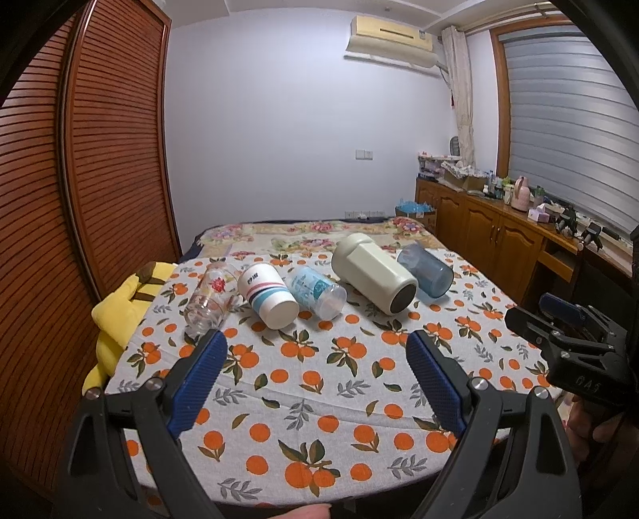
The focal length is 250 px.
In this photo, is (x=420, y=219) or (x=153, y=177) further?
(x=420, y=219)

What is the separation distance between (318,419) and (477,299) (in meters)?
0.362

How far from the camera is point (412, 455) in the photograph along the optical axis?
0.166 metres

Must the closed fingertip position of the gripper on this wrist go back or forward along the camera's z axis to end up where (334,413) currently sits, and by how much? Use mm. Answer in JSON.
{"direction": "forward", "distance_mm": 86}

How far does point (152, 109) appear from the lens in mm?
829

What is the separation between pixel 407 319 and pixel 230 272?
0.927 feet

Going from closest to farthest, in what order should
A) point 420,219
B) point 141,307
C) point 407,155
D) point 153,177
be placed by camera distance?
1. point 141,307
2. point 153,177
3. point 420,219
4. point 407,155

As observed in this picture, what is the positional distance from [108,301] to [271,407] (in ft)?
1.678

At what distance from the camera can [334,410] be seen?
220mm

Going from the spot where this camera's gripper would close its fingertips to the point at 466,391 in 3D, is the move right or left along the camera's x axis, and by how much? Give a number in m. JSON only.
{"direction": "right", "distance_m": 0.051}

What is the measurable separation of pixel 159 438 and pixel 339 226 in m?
1.524

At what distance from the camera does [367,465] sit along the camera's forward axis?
162mm

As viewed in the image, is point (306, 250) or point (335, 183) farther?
point (335, 183)

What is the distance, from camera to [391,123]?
2025 mm

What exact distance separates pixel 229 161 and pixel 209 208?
48.6 centimetres

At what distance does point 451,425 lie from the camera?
0.199 feet

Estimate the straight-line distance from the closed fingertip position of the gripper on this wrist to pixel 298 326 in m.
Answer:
0.215

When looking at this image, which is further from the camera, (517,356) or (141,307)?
(141,307)

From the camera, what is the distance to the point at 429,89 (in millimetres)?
1864

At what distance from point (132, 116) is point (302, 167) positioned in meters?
1.612

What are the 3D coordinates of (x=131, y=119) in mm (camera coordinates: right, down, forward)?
(-788, -616, 672)

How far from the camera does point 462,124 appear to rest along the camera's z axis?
1.734m

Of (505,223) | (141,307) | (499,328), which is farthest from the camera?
(505,223)

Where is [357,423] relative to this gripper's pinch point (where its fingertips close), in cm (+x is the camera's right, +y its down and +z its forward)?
(4.0, 12.3, 7.5)

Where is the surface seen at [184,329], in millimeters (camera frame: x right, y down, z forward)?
(-197, 95, 316)

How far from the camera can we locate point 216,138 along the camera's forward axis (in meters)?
1.860

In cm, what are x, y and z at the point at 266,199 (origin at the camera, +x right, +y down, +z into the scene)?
(-47.3, -61.1, 220.9)
